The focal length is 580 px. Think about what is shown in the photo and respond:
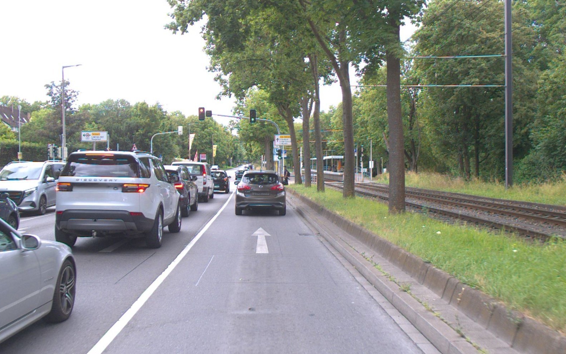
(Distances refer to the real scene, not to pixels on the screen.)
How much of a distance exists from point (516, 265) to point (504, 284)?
1.56 ft

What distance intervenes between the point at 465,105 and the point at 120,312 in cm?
3641

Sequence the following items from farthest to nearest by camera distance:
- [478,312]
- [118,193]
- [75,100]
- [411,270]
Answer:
1. [75,100]
2. [118,193]
3. [411,270]
4. [478,312]

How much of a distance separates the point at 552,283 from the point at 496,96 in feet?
126

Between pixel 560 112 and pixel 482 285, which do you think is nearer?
pixel 482 285

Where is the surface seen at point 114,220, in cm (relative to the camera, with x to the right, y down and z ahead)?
(-304, 74, 1033)

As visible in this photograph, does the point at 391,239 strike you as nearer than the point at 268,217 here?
Yes

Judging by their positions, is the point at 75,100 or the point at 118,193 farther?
the point at 75,100

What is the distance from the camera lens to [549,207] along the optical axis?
22.7 metres

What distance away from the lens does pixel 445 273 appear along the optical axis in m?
6.57

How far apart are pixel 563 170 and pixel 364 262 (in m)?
24.8

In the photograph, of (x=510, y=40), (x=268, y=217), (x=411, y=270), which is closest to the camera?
(x=411, y=270)

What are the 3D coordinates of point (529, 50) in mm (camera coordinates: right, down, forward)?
(18683, -9155, 43875)

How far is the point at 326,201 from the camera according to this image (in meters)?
20.3

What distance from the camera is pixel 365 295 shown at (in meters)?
7.18

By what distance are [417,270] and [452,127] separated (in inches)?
1369

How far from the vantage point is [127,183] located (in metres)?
10.4

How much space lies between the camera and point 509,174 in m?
32.2

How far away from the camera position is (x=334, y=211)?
16357mm

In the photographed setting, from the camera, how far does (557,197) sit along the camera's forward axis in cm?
2317

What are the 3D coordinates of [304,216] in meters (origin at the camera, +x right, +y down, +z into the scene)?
(0.72, 1.29, 19.82)

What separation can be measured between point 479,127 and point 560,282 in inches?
1544

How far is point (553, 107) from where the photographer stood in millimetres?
31326
